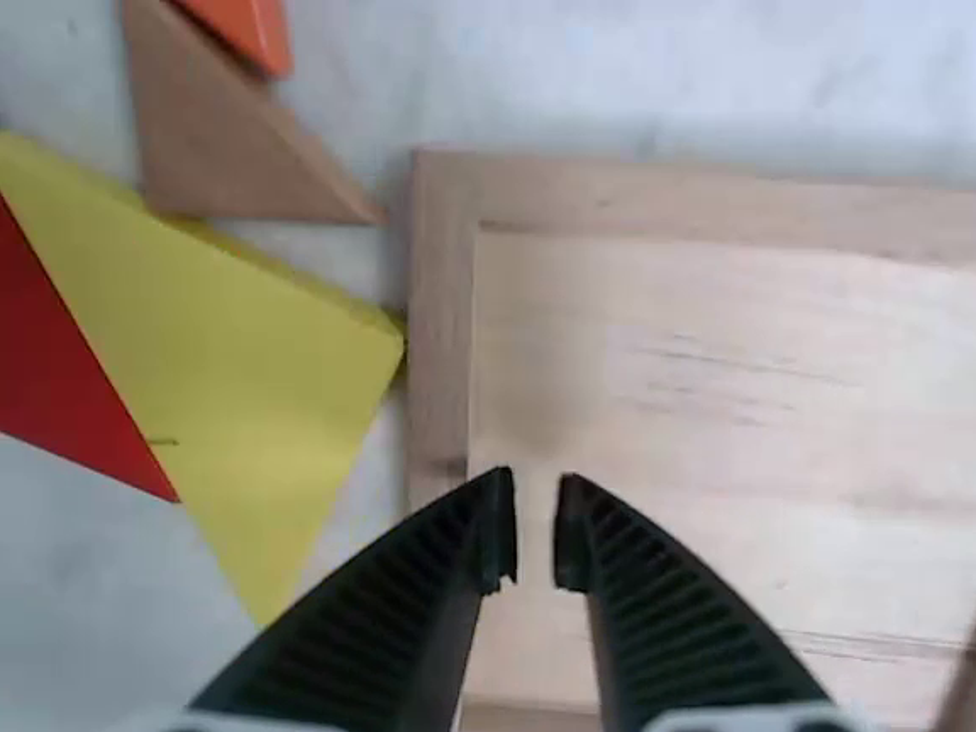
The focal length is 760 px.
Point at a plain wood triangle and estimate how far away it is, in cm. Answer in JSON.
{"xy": [210, 143], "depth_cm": 12.3}
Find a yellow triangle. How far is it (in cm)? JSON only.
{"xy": [234, 397], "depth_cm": 14.1}
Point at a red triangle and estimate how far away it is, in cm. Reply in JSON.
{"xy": [58, 383], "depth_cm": 14.0}
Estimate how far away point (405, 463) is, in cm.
15.3
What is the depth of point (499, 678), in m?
0.174
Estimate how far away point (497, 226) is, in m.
0.129
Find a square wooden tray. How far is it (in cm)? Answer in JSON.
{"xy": [439, 305], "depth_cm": 13.2}
